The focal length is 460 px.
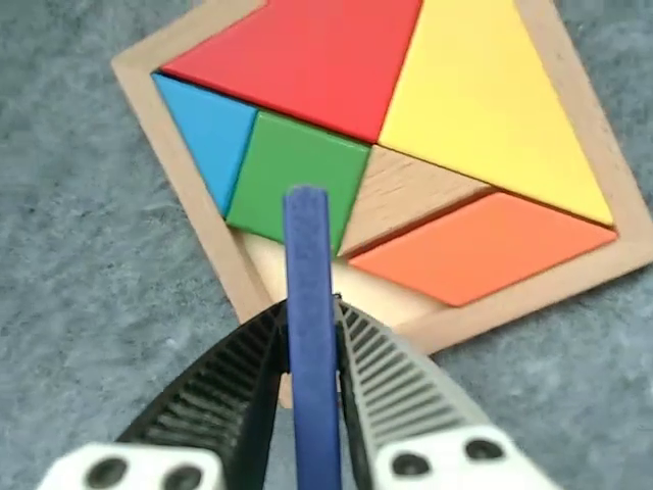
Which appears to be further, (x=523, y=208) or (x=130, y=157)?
(x=130, y=157)

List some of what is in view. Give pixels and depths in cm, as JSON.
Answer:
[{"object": "green square", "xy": [296, 168], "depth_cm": 13.6}]

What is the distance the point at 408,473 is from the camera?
0.241 feet

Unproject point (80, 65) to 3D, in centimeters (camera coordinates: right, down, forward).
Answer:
(-8.1, -5.8, 15.1)

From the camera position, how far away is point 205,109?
138 millimetres

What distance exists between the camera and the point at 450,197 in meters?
0.132

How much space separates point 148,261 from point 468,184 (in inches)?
4.16

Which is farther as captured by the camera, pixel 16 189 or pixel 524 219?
pixel 16 189

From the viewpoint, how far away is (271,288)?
0.480 feet

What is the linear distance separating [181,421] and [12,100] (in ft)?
0.438

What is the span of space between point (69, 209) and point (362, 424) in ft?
0.418

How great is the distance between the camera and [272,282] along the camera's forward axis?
14.6 cm

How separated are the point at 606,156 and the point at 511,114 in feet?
0.092

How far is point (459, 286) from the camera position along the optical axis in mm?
134

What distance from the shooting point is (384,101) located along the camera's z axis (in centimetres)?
13.1

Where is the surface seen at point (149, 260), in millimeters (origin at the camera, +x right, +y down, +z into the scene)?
(-60, 5, 155)

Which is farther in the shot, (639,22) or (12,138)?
(12,138)

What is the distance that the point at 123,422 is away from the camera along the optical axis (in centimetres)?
16.2
